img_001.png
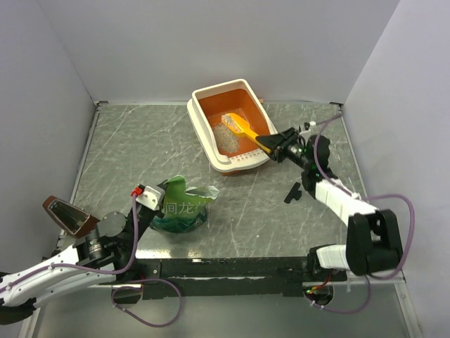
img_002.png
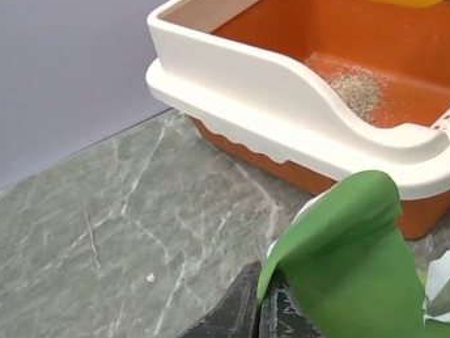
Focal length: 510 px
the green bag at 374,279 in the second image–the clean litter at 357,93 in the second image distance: 50.4 centimeters
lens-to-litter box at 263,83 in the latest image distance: 44.9 centimeters
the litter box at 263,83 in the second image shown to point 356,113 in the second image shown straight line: 19.4 centimeters
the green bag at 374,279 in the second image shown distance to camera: 15.8 centimeters
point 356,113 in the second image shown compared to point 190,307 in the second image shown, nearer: Point 190,307 in the second image shown
